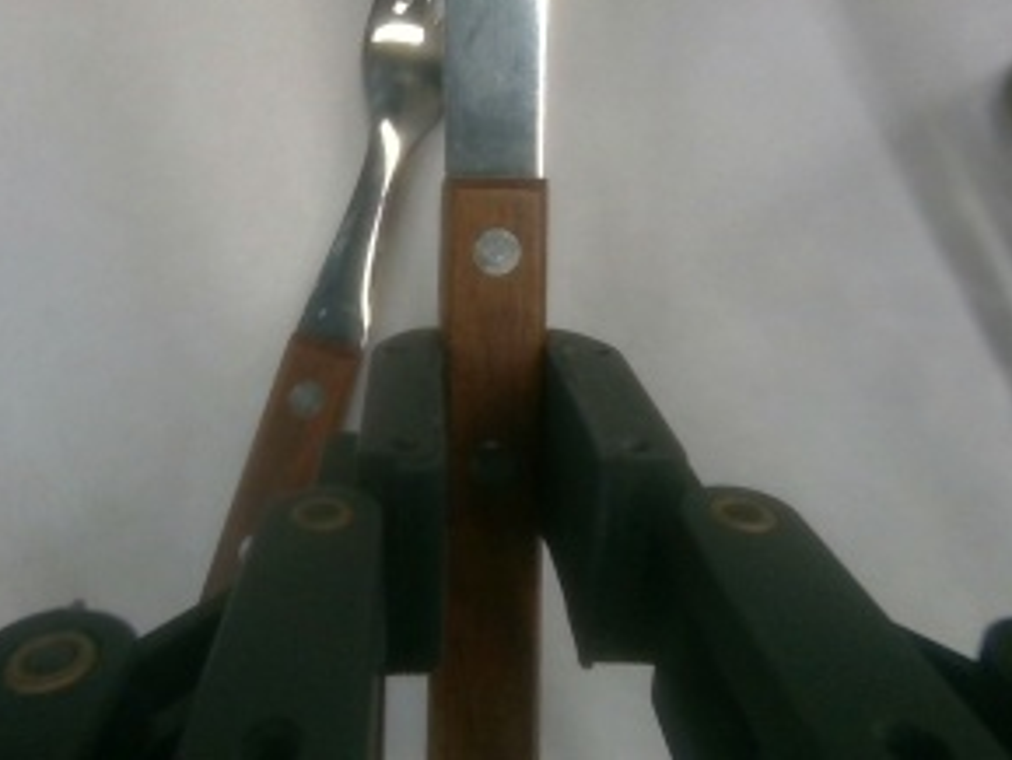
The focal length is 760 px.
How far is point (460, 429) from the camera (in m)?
0.09
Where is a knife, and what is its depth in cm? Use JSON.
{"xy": [491, 239], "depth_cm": 8.3}
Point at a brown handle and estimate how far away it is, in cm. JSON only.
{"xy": [302, 418], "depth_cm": 13.1}
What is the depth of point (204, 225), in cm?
14.3
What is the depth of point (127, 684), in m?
0.06
